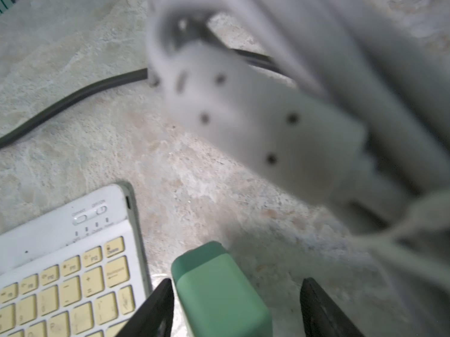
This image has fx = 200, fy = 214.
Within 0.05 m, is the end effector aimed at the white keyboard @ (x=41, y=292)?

Nope.

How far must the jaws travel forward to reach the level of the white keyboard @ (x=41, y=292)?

23 mm.

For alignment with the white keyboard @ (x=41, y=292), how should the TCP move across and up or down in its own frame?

128 mm to the left, 36 mm down.

